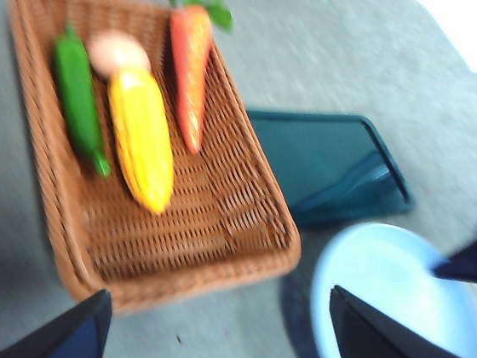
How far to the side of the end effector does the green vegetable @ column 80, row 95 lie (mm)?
123 mm to the left.

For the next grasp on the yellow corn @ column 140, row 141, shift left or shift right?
Left.

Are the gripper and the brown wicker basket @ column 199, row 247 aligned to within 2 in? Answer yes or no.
No.

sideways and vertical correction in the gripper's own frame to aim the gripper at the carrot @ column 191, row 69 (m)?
0.032 m to the left, then 0.062 m up.

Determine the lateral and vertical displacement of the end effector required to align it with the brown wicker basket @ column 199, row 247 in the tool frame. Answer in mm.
21 mm to the left, then 88 mm down.

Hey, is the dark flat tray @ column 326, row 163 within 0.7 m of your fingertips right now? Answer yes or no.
Yes.

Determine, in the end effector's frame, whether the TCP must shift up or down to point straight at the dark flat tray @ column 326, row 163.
Down.

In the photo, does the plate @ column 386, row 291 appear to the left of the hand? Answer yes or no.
No.

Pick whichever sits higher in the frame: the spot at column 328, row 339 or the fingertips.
The fingertips.

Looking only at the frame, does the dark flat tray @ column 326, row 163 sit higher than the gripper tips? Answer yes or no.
Yes.

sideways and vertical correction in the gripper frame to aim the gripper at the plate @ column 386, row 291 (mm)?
186 mm to the right, then 176 mm down.

